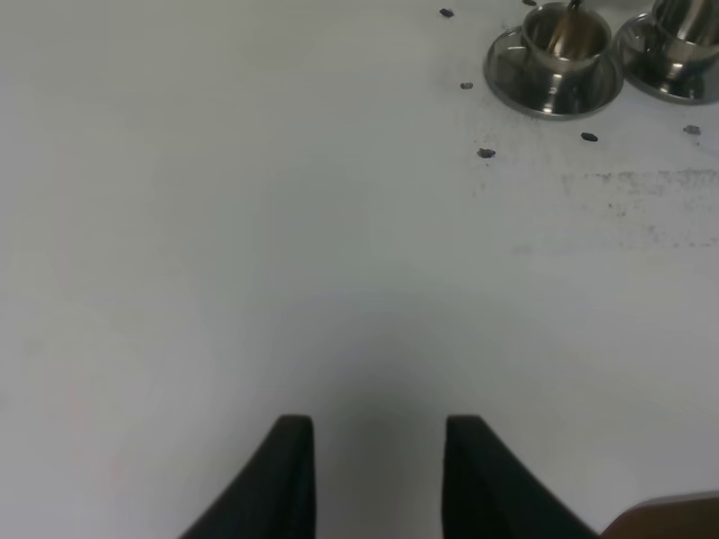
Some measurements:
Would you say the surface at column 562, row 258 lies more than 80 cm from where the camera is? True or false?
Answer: false
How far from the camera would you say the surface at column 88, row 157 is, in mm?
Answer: Maybe 434 mm.
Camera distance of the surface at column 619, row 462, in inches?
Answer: 13.2 in, roughly.
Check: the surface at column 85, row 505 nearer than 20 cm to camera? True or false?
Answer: false
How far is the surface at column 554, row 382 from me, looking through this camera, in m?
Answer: 0.358 m.
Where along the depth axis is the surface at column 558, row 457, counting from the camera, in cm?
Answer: Around 33.5 cm.
